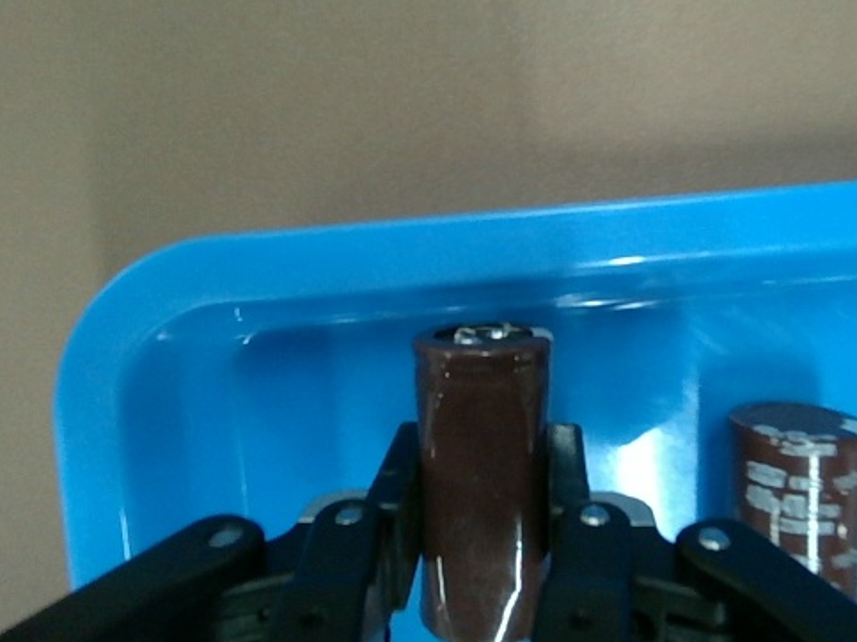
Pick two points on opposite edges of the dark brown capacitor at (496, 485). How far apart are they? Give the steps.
Physical size ≈ 2.4 cm
Endpoints: (423, 485), (545, 485)
Size in the image = 545 - 423 = 122 px
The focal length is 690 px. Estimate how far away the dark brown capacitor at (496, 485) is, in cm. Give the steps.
Depth = focal length × physical size / size in the image = 690 × 2.4 / 122 = 13.6 cm
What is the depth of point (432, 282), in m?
0.133
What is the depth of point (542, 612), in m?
0.087
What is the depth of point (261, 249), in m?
0.132
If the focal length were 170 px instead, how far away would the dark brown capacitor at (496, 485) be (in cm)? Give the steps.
Depth = focal length × physical size / size in the image = 170 × 2.4 / 122 = 3.3 cm
